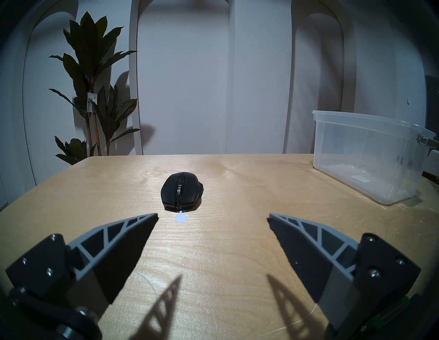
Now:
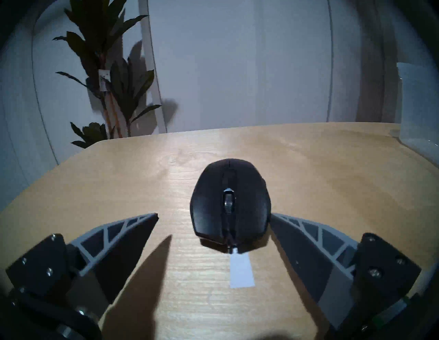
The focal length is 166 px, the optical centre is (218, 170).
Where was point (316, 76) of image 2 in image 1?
[275, 115]
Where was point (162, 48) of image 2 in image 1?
[146, 79]
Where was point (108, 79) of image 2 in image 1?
[95, 102]
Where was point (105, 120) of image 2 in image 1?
[86, 137]
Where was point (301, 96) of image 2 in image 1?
[261, 130]
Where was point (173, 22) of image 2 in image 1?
[158, 57]
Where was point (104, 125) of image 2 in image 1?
[85, 142]
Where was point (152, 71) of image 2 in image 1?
[135, 100]
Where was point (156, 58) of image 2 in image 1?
[139, 88]
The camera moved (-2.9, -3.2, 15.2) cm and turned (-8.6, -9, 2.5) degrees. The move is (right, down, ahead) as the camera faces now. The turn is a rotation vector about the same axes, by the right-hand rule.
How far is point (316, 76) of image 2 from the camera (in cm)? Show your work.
Match in image 1: (275, 115)
Lens distortion: too large to triangulate
Depth by eye ≈ 108.7 cm
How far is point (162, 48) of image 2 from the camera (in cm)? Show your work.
Match in image 1: (146, 79)
Lens distortion: too large to triangulate
Depth by eye ≈ 114.3 cm
